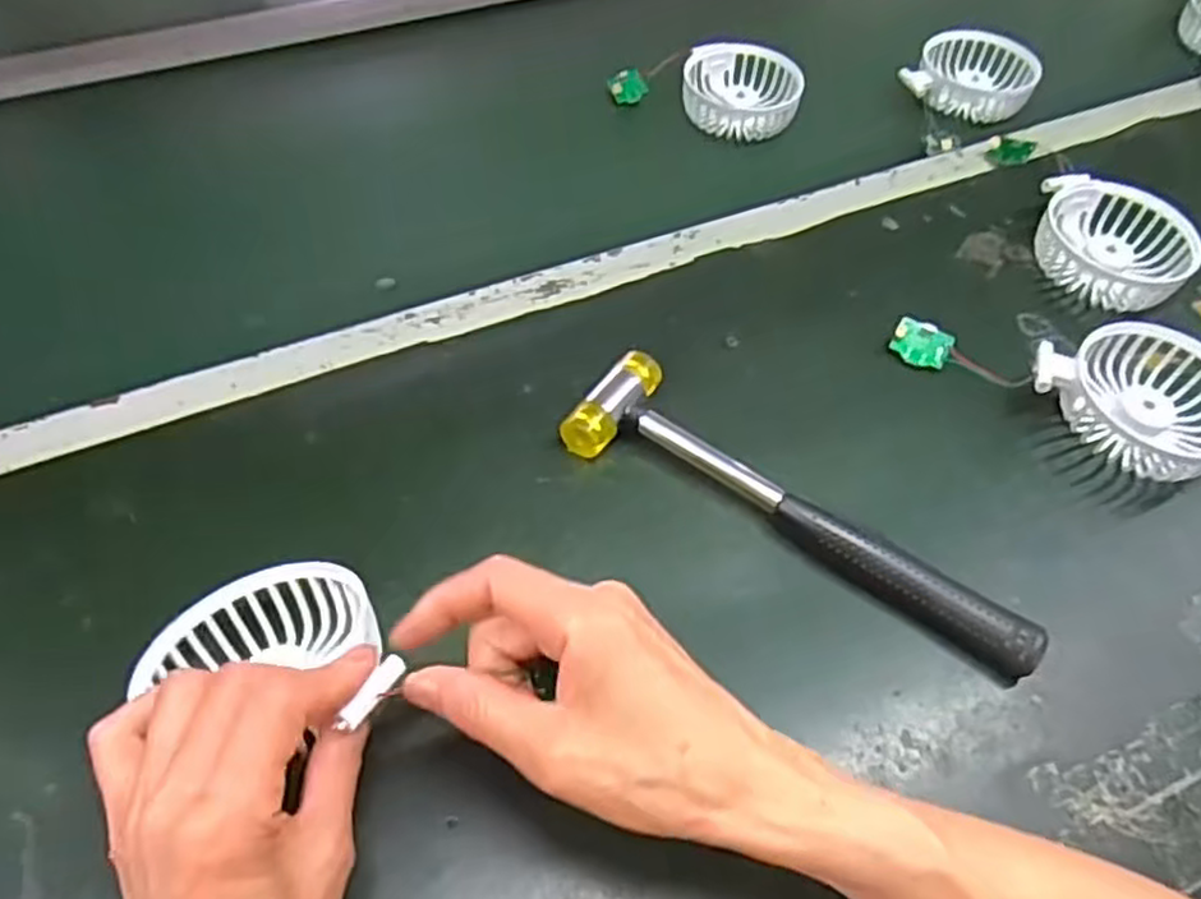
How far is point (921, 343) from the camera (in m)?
0.492
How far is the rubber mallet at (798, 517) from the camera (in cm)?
42.9
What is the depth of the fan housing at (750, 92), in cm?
67.8
